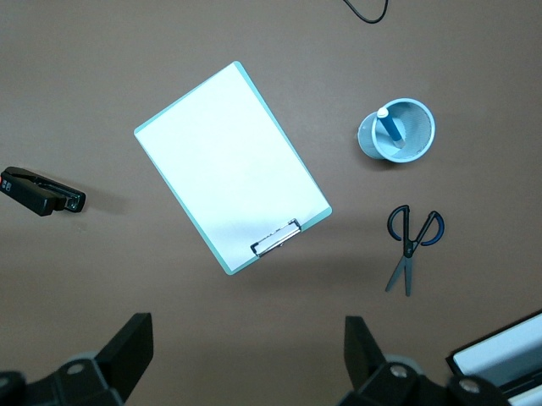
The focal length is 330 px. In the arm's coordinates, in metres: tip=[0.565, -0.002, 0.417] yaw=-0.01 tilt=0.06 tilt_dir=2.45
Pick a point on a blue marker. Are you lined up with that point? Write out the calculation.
Blue marker: pixel (389, 128)
Spot straight below the gripper: (275, 219)
Error right in the picture ≈ 0.176 m
Error up in the picture ≈ 0.143 m
Picture right, in the arm's axes = (cos(yaw), sin(yaw)) = (cos(-0.01), sin(-0.01)) = (1.000, -0.010)
Picture up, in the arm's axes = (-sin(yaw), cos(yaw)) = (0.010, 1.000)
Move = error right × picture right + error up × picture up = 0.176 × (1.000, -0.010) + 0.143 × (0.010, 1.000) = (0.177, 0.141) m
New position = tip + move = (0.565, -0.002) + (0.177, 0.141) = (0.742, 0.139) m
Length of the move = √(0.177² + 0.141²) = 0.226 m
Lined up (within 0.02 m)? 0.226 ≥ 0.02, so no
